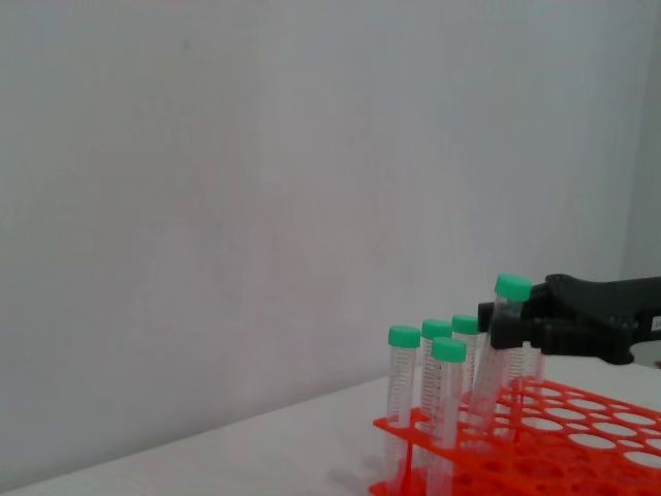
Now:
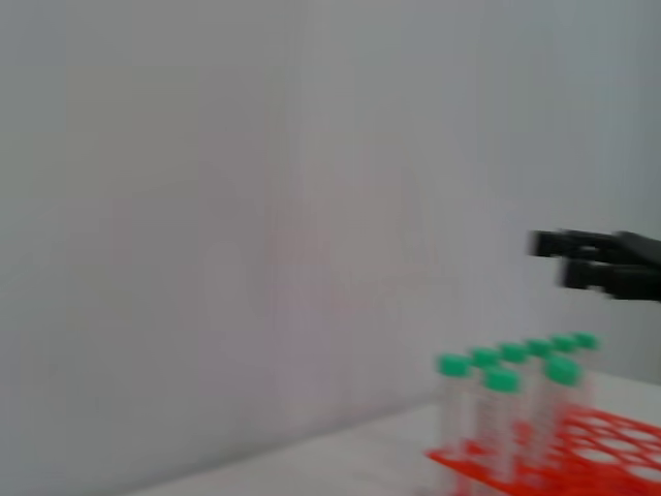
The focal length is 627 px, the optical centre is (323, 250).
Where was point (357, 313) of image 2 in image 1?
[313, 285]
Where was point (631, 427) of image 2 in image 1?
[581, 397]
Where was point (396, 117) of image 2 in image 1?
[354, 85]
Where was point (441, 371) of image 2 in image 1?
[392, 343]
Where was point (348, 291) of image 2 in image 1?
[304, 263]
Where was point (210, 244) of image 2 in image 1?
[158, 212]
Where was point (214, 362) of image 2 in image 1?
[163, 333]
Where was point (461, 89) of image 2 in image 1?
[422, 59]
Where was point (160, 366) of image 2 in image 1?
[105, 337]
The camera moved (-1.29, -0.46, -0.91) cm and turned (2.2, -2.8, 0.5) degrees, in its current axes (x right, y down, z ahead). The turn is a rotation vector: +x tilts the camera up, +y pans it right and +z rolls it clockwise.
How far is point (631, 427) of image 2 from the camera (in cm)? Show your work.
Match in image 1: (581, 397)
Lens distortion: small
Without the rotation = (581, 397) rotated by (-2.2, 2.8, -0.5) degrees = (622, 424)
Disparity in x = 622 - 631 = -9 px, too small to triangulate
Depth by eye ≈ 50.2 cm
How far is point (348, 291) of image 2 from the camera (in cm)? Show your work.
Match in image 1: (304, 263)
Lens distortion: small
Without the rotation = (304, 263) rotated by (-2.2, 2.8, -0.5) degrees = (335, 287)
Disparity in x = 335 - 348 = -13 px
Pixels from centre = 335 - 323 = 12 px
Depth = (focal length * move right - pixels from centre * move ahead) / disparity = (627 * (-1.29) - 12 * (-0.91)) / (-13) = (-808.83 - (-10.92)) / (-13) = -797.91 / (-13) = 61.4 cm
